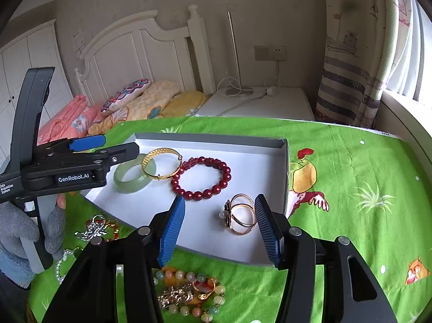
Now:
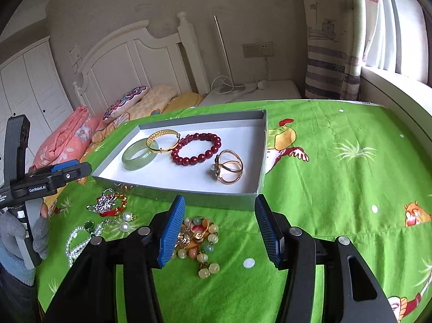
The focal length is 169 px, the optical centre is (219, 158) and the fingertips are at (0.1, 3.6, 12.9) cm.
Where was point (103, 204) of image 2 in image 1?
[93, 232]
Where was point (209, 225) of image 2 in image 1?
[215, 285]
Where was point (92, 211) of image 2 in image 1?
[81, 239]
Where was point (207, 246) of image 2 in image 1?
[213, 309]
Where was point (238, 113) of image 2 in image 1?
[253, 138]
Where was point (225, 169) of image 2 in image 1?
[237, 222]
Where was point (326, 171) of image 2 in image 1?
[345, 224]
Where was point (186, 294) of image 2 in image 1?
out of view
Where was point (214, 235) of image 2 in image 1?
[221, 297]
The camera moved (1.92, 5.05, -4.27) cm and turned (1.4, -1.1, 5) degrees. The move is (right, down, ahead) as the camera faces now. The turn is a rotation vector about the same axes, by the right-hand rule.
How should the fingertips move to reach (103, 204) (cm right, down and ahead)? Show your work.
Match in image 1: (93, 232)
Lens distortion: too large to triangulate
Estimated depth ≈ 21.3 cm
Right of the camera ≈ -18.3 cm
Down from the camera ≈ 7.3 cm
Offset = (right, down, depth) - fingertips = (-18.3, 7.3, 21.3) - (0.1, 3.6, 12.9) = (-18.4, 3.7, 8.4) cm
Is that point where the fingertips would close? no
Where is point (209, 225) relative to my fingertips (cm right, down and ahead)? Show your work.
Match in image 1: (215, 285)
Lens distortion: too large to triangulate
Estimated depth ≈ 16.0 cm
Right of the camera ≈ -1.1 cm
Down from the camera ≈ 6.7 cm
Offset = (right, down, depth) - fingertips = (-1.1, 6.7, 16.0) - (0.1, 3.6, 12.9) = (-1.2, 3.1, 3.1) cm
Is that point where the fingertips would close? no
